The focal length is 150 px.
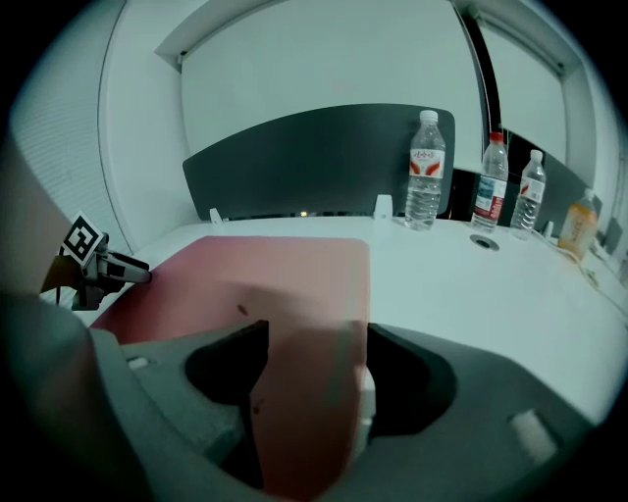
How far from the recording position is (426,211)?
9.44 inches

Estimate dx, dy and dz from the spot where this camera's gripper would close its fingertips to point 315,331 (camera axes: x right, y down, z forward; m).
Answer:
(0.008, 0.018, 0.012)

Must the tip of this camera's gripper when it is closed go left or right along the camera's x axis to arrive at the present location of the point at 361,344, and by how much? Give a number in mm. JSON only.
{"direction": "right", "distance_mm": 46}

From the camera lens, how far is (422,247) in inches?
8.44

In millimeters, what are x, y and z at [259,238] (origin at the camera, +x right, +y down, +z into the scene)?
(-118, -24, 304)

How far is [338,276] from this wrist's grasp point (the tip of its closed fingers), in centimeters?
8.4

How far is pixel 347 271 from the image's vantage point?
185 millimetres

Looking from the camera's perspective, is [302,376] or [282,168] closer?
[302,376]

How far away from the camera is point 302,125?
0.867ft

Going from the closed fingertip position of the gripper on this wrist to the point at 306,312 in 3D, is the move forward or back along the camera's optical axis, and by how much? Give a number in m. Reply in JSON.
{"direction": "forward", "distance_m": 0.032}

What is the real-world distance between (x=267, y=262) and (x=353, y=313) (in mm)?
149

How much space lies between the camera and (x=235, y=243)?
0.298 meters

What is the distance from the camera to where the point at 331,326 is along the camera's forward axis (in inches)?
4.80

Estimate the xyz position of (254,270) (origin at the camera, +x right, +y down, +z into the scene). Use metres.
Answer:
(-0.089, 0.030, 0.209)

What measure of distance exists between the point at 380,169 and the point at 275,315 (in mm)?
328

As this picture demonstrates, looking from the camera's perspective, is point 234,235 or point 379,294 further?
point 234,235

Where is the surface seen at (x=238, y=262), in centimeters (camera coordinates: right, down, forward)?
(-12.7, 2.1, 23.1)

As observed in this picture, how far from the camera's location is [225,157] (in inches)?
13.39

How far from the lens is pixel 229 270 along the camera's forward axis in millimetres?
215

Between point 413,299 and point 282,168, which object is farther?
point 282,168

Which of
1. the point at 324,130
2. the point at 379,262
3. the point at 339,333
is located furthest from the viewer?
the point at 324,130

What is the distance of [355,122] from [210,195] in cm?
48.0

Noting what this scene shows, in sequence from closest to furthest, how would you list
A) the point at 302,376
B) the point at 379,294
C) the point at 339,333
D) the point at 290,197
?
the point at 302,376 < the point at 339,333 < the point at 379,294 < the point at 290,197

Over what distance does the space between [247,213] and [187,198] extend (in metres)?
0.533

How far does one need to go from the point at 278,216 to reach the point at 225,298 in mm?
299

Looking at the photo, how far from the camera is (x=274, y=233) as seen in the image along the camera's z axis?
32.4 centimetres

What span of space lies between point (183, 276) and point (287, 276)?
19.9cm
